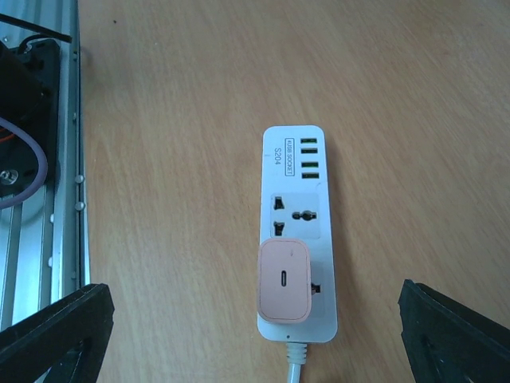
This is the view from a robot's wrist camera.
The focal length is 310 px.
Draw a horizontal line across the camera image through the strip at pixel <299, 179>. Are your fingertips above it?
No.
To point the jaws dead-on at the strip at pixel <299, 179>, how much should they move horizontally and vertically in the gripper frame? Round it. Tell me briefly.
Shift 1 inch to the right and 1 inch down.
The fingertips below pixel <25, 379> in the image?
No.
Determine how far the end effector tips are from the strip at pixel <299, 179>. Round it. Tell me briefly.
My estimate: 6 inches.
